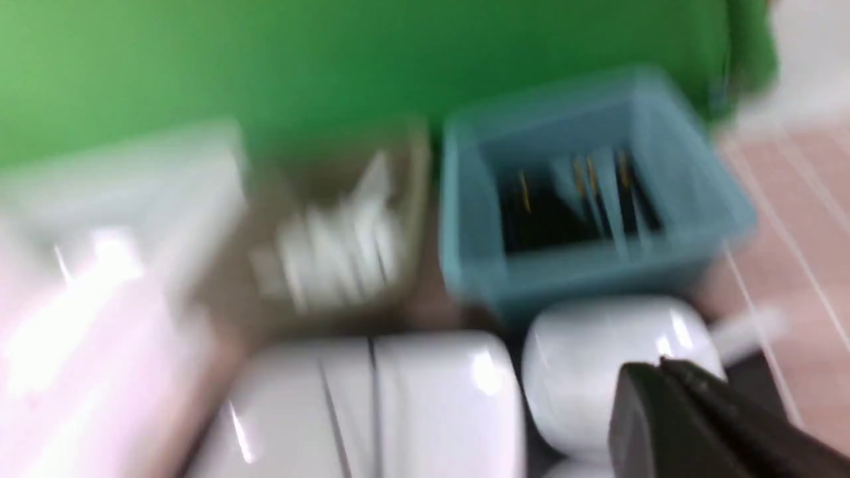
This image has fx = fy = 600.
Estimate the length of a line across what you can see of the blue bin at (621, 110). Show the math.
True size ≈ 19.5 cm
Edge pixels: (441, 226), (723, 166)
Size in pixels = √((723 − 441)² + (226 − 166)²) = 288 px
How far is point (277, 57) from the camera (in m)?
0.628
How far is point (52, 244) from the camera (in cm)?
66.7
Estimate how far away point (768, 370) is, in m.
0.377
